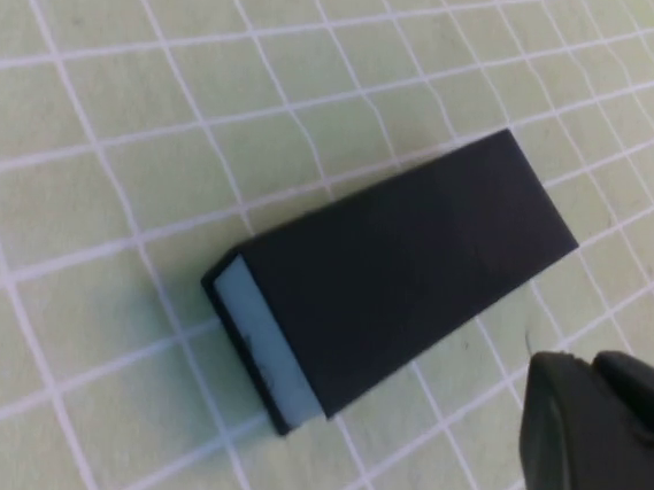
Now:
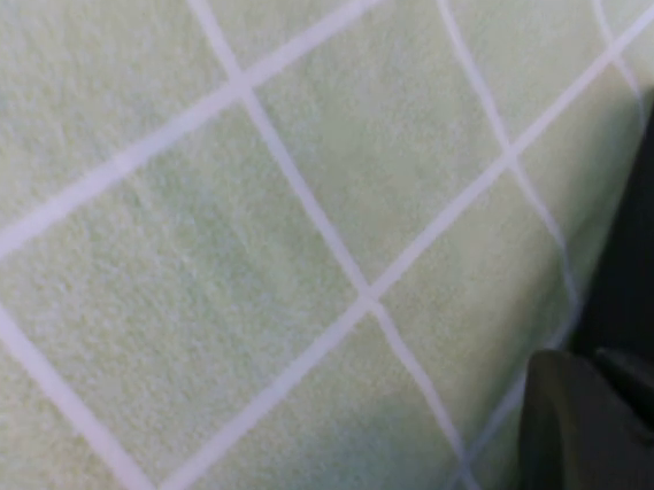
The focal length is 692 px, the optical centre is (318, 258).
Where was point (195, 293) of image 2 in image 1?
[128, 97]
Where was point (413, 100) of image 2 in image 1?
[238, 70]
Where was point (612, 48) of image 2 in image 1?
[361, 86]
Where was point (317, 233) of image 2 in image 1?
[183, 98]
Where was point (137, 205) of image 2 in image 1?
[113, 64]
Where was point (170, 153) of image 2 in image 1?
[129, 53]
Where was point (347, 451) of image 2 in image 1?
[181, 177]
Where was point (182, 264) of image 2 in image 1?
[125, 87]
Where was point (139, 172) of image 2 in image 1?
[116, 55]
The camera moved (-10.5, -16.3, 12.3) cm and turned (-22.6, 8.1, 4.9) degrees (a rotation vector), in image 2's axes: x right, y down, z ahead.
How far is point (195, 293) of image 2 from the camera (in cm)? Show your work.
In image 1: (128, 97)
Lens distortion: small
Without the rotation = (128, 97) rotated by (22.6, -8.1, -4.9) degrees = (-65, -233)
Parallax in y = -233 - 293 = -526 px
Pixels from centre = -233 - 258 = -491 px
Depth = (focal length * move down - pixels from centre * move ahead) / parallax = (692 * (-16.3) - (-491) * 12.3) / (-526) = (-11279.6 - (-6039.3)) / (-526) = -5240.3 / (-526) = 10.0 cm
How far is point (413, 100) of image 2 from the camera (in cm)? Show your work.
In image 1: (238, 70)
Lens distortion: small
Without the rotation = (238, 70) rotated by (22.6, -8.1, -4.9) degrees = (72, -277)
Parallax in y = -277 - 100 = -377 px
Pixels from centre = -277 - 258 = -535 px
Depth = (focal length * move down - pixels from centre * move ahead) / parallax = (692 * (-16.3) - (-535) * 12.3) / (-377) = (-11279.6 - (-6580.5)) / (-377) = -4699.1 / (-377) = 12.5 cm
